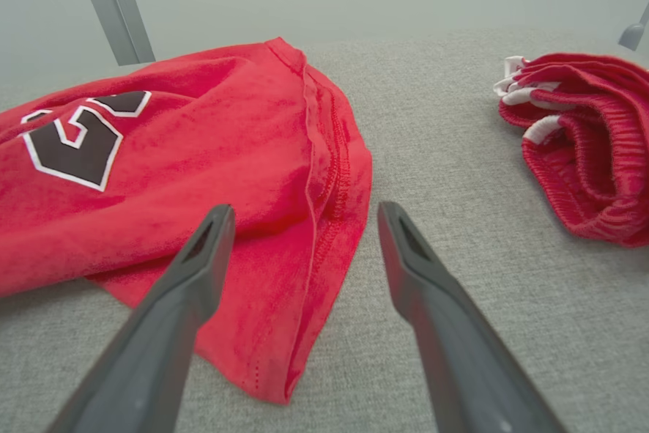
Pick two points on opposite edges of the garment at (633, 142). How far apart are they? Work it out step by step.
Actual span ~ 7.5 cm
Edges: (616, 242), (646, 71)
Span in pixels = sqrt((646 - 616)**2 + (242 - 71)**2) = 174 px
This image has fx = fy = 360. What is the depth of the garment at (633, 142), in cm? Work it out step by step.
Depth = focal length * actual span / span in pixels = 360 * 7.5 / 174 = 15.5 cm
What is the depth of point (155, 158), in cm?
20.4
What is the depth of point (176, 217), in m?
0.17
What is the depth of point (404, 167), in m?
0.21
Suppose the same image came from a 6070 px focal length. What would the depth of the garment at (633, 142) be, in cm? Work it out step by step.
Depth = focal length * actual span / span in pixels = 6070 * 7.5 / 174 = 261.6 cm
